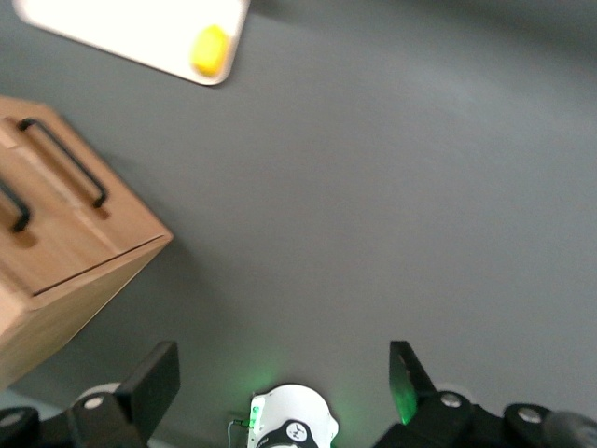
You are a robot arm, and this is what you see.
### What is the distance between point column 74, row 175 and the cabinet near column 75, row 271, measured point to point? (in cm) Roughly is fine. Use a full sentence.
The direct distance between point column 74, row 175 and the cabinet near column 75, row 271 works out to 20 cm.

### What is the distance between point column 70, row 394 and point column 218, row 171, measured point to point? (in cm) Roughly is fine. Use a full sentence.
The direct distance between point column 70, row 394 and point column 218, row 171 works out to 62 cm.

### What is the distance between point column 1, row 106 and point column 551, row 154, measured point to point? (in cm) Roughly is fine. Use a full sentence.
The direct distance between point column 1, row 106 and point column 551, row 154 works out to 90 cm.

